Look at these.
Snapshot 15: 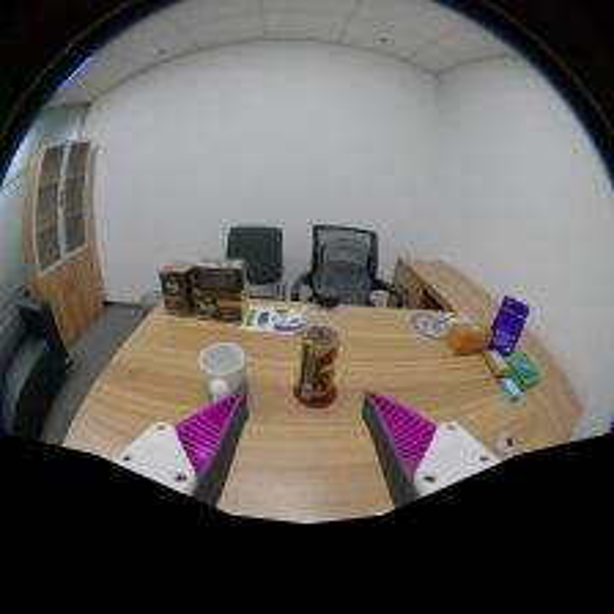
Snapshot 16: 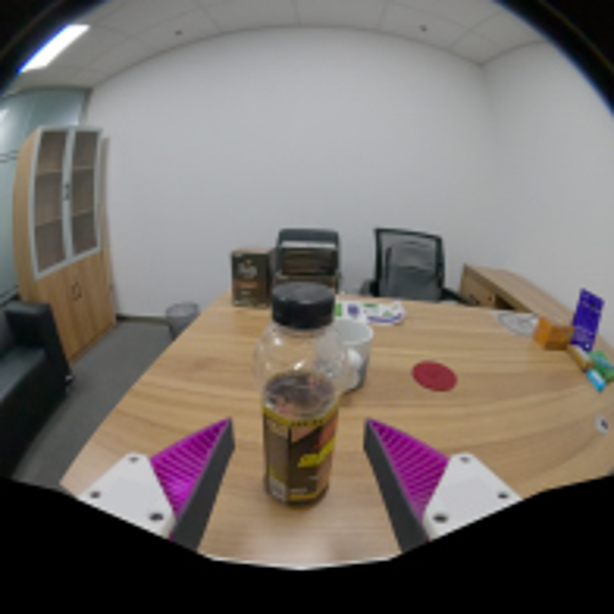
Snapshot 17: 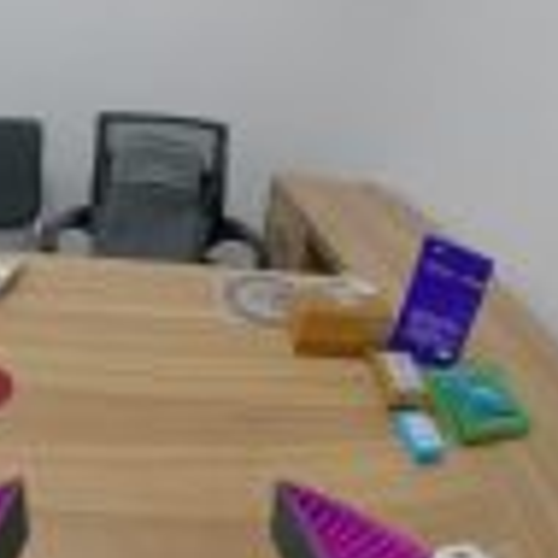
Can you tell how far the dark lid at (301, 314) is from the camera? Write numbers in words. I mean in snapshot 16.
Sixteen centimetres.
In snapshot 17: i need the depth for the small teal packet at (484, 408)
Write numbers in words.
Sixty-eight centimetres.
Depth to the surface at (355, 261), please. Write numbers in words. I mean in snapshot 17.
One hundred fifteen centimetres.
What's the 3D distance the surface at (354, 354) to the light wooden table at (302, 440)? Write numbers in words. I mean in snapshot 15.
Twenty-eight centimetres.
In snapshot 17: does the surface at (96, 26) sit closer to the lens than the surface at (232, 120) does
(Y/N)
Y.
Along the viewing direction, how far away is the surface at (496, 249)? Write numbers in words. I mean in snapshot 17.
One hundred thirty centimetres.
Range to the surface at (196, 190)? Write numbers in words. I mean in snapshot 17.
One hundred fifty-one centimetres.
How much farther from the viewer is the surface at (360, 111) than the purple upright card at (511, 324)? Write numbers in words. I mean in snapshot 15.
Seventy-six centimetres.
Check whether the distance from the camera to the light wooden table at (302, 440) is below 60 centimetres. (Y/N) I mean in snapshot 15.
Y.
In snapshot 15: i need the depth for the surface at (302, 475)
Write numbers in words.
Thirty-one centimetres.
